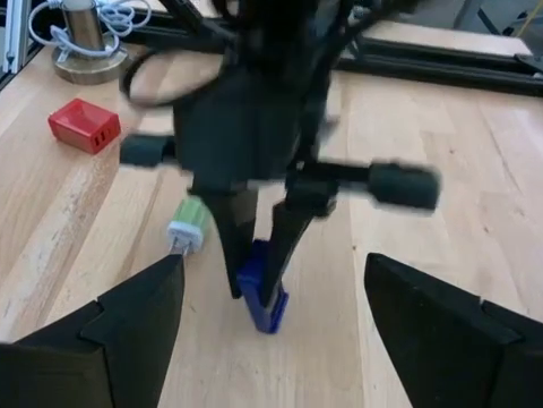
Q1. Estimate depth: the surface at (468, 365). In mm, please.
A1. 67 mm

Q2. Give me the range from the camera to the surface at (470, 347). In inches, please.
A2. 2.6 in

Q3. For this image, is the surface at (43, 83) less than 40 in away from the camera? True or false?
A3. true

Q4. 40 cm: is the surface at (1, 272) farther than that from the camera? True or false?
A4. false

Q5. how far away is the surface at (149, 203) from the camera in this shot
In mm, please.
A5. 335 mm

